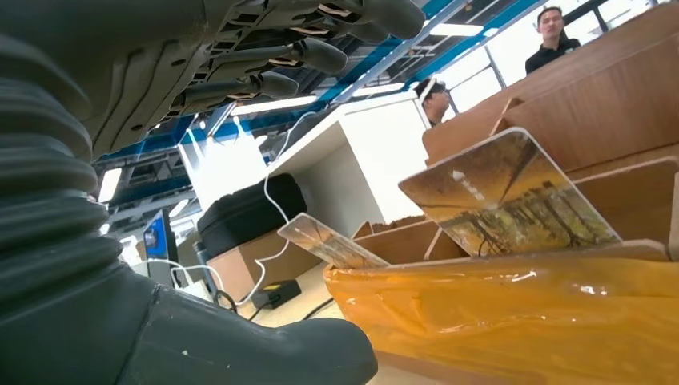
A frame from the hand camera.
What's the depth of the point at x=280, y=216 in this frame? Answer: approx. 74.3 cm
